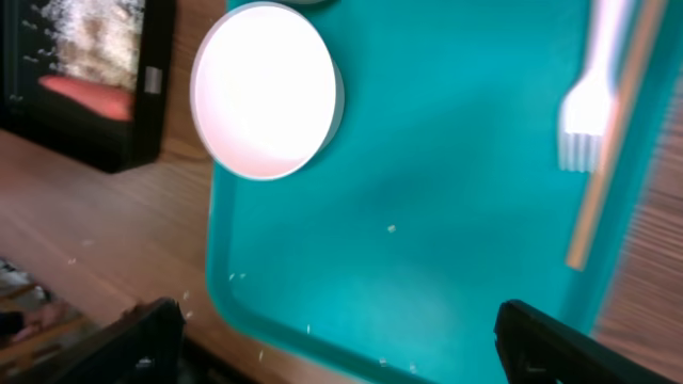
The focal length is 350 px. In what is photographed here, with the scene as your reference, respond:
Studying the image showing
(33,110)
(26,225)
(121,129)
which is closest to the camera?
(121,129)

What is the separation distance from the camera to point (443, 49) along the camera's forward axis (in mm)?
238

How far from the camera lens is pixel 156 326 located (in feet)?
0.270

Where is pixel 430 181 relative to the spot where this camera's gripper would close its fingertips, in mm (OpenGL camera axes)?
(67, 41, -158)

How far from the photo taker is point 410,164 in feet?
0.843

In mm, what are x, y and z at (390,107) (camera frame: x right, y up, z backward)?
(38, 62, -256)

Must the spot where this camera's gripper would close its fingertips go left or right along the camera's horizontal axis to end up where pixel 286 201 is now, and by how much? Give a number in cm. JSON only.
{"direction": "left", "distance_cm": 4.5}

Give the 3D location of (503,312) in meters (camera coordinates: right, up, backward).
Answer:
(0.044, -0.033, -0.093)

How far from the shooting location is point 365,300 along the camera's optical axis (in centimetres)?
28.5

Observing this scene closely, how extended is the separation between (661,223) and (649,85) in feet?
0.276

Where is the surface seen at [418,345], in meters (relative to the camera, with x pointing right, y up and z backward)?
(0.064, -0.123, -0.274)

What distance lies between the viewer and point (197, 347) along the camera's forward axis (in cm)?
37.0

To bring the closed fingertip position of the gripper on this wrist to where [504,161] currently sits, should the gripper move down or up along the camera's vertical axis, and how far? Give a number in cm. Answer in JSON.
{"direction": "up", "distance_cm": 5.5}

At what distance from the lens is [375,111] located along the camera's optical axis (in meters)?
0.261

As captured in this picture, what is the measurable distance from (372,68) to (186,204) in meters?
0.225

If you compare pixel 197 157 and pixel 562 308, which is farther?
pixel 197 157

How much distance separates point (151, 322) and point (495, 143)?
8.81 inches

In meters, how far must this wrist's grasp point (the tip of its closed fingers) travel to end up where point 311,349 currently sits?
0.231

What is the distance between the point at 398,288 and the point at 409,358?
60 mm

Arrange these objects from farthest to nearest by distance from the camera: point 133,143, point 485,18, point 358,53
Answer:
point 133,143 > point 358,53 > point 485,18

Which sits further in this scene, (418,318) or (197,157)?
(197,157)

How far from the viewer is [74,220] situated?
0.416 meters

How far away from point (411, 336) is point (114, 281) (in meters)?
0.347

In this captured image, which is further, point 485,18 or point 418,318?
point 418,318

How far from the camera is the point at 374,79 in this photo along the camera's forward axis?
258 mm

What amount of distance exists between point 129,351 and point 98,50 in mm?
365

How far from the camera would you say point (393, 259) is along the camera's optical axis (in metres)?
0.271
